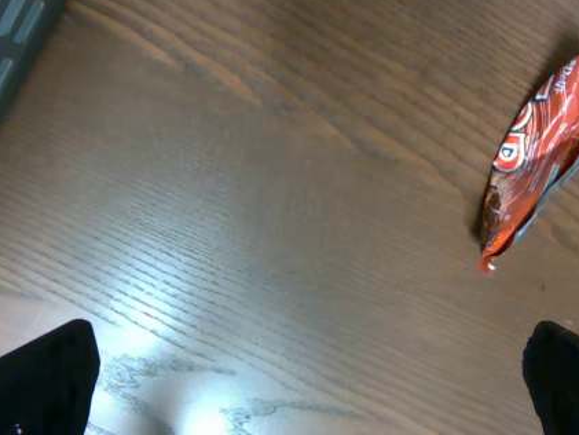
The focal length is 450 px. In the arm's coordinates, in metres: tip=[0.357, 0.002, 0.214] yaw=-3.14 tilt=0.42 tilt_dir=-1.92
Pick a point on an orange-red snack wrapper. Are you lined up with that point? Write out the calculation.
Orange-red snack wrapper: pixel (552, 138)
Going straight down, the gripper lands at: (260, 215)
Error right in the picture ~ 0.203 m
Error up in the picture ~ 0.058 m
Picture right, in the arm's axes = (cos(yaw), sin(yaw)) = (cos(-3.14), sin(-3.14)) = (-1.000, -0.002)
Picture up, in the arm's axes = (-sin(yaw), cos(yaw)) = (0.002, -1.000)
Move = error right * picture right + error up * picture up = 0.203 * (-1.000, -0.002) + 0.058 * (0.002, -1.000) = (-0.203, -0.058) m
Goal = tip + move = (0.357, 0.002) + (-0.203, -0.058) = (0.154, -0.056) m
Distance to move = sqrt((-0.203)**2 + (-0.058)**2) = 0.211 m
Lined up (within 0.02 m)? 0.211 >= 0.02, so no
